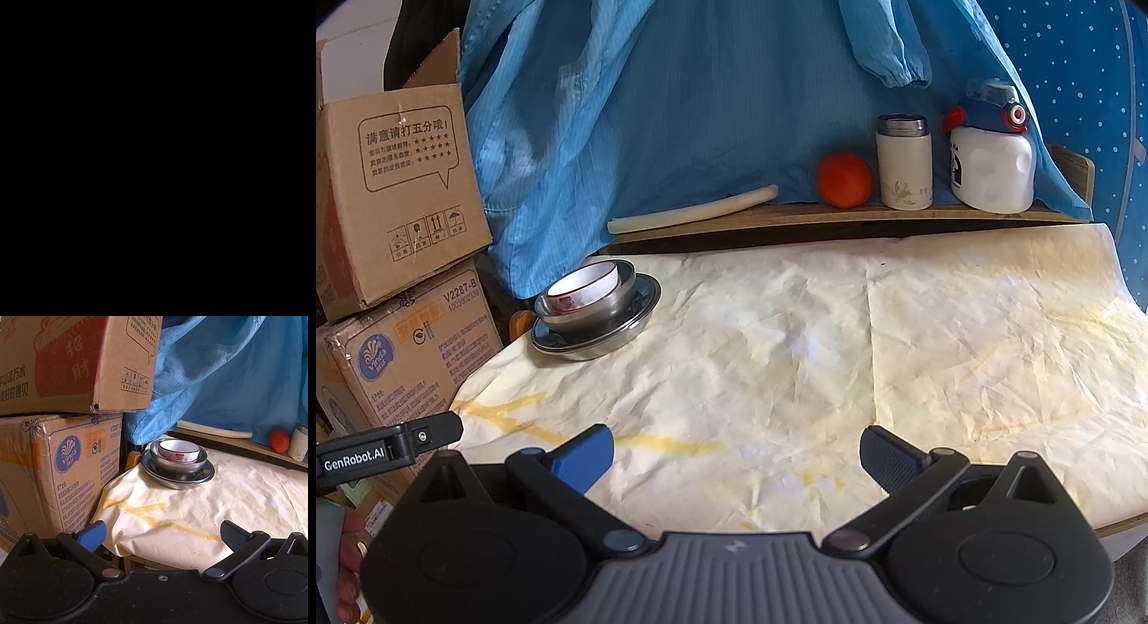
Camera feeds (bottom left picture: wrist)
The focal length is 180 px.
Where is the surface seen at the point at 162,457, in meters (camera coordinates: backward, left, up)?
(-0.360, -0.016, 0.025)

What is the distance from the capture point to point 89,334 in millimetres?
129

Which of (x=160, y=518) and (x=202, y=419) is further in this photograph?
(x=202, y=419)

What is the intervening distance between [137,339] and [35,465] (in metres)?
0.191

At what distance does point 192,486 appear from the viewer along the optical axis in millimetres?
357

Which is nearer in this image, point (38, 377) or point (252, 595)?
point (252, 595)

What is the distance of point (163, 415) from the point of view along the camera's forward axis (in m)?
0.425

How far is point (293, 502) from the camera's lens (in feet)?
1.128

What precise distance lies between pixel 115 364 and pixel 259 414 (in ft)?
1.585

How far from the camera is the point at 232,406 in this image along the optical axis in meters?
0.479

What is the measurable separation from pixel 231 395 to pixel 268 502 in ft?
1.065

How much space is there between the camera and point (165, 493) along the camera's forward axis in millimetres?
336

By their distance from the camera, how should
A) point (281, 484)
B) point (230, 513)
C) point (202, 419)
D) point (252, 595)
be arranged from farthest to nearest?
point (202, 419)
point (281, 484)
point (230, 513)
point (252, 595)

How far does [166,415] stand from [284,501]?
0.366 meters

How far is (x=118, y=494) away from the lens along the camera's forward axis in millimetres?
270

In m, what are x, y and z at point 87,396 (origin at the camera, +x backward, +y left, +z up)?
(-0.151, 0.064, 0.071)

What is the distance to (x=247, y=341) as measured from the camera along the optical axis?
0.248m

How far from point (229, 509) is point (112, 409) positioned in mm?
271

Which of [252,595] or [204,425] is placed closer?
[252,595]

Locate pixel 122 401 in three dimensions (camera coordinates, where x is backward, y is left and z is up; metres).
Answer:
(-0.201, 0.038, 0.082)

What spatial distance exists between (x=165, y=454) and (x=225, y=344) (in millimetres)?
268

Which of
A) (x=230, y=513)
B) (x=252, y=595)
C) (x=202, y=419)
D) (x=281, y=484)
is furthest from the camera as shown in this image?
(x=202, y=419)

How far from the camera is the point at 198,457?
37.4 cm
